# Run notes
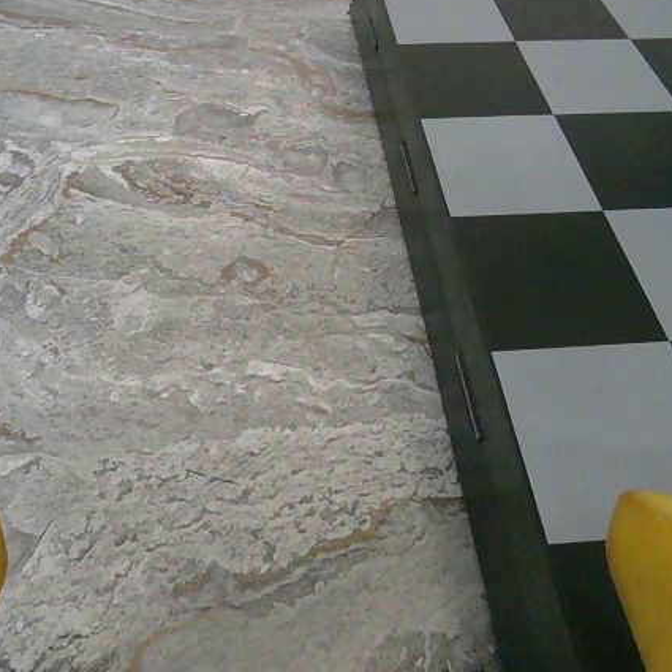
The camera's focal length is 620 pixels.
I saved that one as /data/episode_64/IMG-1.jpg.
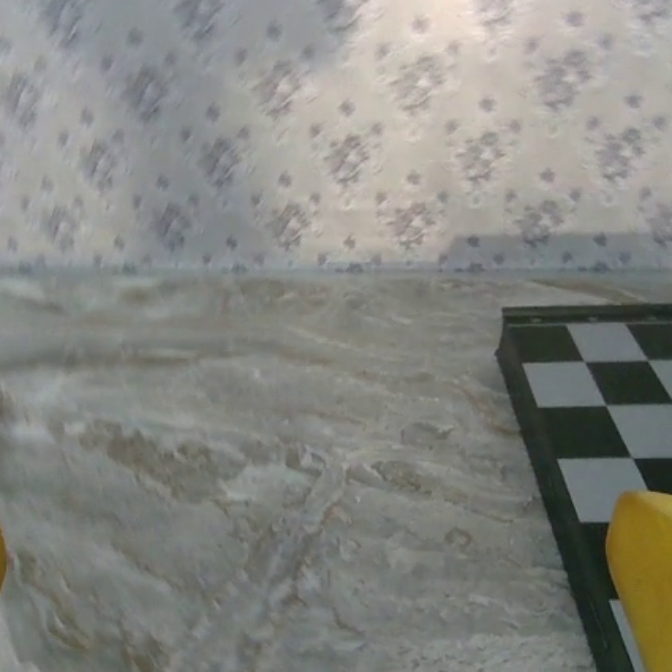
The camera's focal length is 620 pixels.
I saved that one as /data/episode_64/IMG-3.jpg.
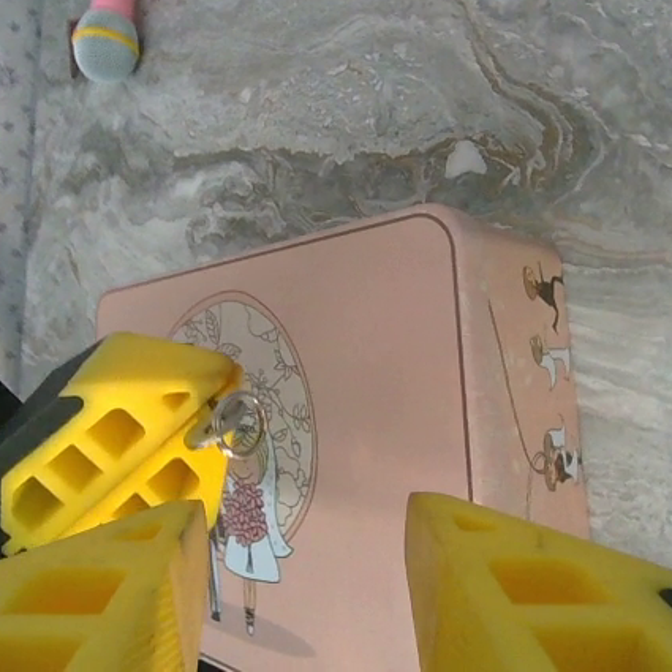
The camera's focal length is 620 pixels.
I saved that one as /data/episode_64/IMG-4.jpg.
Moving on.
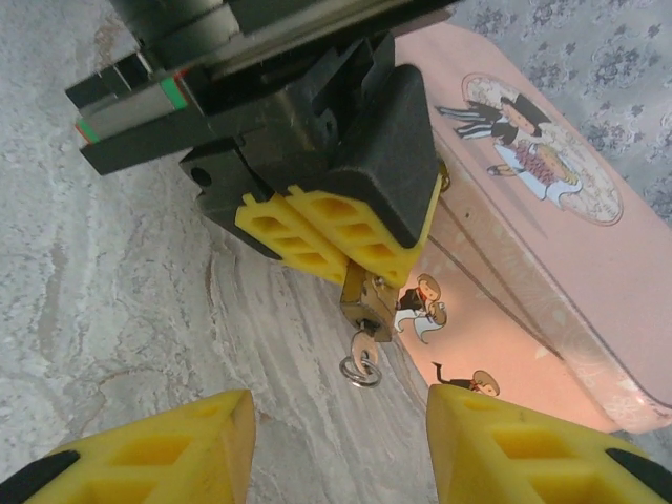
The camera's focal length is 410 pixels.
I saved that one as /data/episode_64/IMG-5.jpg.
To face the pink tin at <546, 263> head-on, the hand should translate 78 mm right and 3 mm up.
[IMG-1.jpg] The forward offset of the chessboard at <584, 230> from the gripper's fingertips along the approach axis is 76 mm.
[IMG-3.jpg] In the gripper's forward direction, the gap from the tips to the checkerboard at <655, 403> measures 232 mm.
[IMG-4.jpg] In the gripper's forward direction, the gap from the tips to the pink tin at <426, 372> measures 100 mm.
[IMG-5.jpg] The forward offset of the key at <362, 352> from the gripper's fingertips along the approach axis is 42 mm.
